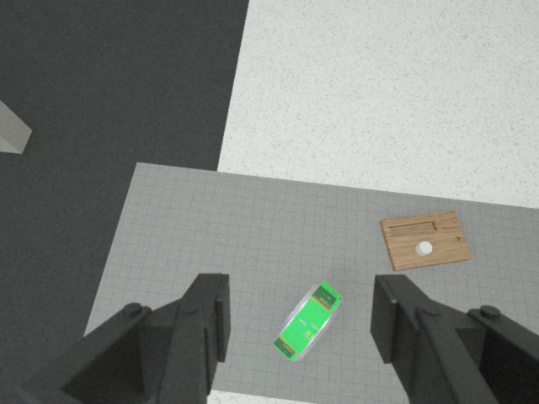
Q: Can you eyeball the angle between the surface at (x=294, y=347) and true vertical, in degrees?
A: 41
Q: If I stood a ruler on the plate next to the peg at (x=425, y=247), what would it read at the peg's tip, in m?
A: 0.012
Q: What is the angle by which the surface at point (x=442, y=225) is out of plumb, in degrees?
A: 90
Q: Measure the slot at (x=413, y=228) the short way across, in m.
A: 0.013
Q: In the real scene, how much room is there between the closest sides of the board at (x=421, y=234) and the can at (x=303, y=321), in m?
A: 0.090
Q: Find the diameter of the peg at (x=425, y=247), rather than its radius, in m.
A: 0.015
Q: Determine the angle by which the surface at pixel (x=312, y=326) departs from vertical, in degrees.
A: 79
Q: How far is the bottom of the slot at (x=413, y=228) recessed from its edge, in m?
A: 0.007
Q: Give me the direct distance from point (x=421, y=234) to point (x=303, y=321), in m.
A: 0.212
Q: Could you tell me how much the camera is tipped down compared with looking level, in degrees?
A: 67
